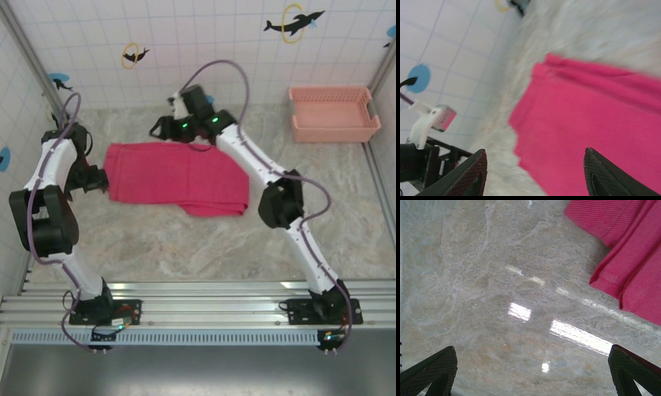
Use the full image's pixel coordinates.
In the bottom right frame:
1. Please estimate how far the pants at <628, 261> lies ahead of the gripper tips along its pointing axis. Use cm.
Around 7.7 centimetres forward.
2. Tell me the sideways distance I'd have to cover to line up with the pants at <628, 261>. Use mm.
About 89 millimetres right.
